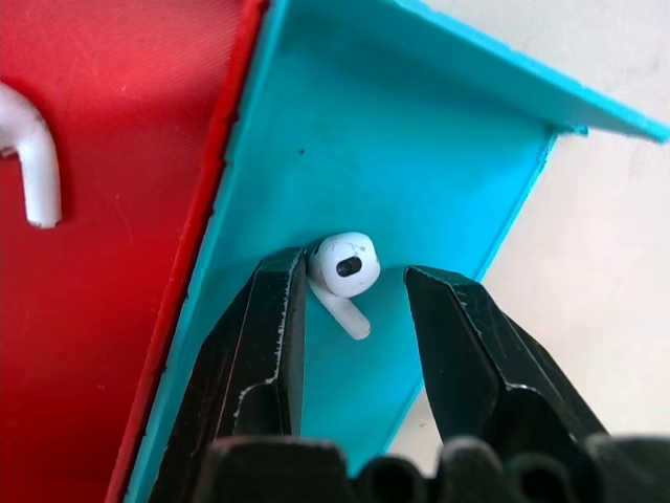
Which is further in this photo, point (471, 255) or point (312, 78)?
point (471, 255)

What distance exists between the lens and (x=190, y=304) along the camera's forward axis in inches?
2.68

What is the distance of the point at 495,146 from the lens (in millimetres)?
98

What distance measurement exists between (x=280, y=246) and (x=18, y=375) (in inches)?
2.94

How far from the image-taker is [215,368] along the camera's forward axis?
62 mm

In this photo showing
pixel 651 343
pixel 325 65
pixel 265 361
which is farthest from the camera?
pixel 651 343

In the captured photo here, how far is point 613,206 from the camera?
0.113 m

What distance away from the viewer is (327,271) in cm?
9.1

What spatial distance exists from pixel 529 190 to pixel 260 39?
0.079 metres

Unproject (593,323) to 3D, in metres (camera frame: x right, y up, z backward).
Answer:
(0.080, -0.023, -0.126)

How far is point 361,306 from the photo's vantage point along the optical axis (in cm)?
10.6

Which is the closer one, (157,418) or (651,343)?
(157,418)

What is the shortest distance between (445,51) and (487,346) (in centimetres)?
4.8

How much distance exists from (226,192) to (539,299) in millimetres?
98

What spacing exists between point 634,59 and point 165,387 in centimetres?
12.7

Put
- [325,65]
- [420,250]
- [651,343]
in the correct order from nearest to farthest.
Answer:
[325,65] < [420,250] < [651,343]

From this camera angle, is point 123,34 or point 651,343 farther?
point 651,343

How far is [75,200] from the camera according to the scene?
0.090 meters

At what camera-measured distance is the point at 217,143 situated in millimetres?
60

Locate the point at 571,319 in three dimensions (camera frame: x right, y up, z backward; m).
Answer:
(0.072, -0.021, -0.124)

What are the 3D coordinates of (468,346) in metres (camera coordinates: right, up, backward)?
(0.022, -0.016, -0.068)

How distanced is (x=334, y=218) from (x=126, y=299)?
53mm

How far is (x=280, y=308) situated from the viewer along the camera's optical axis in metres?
0.070
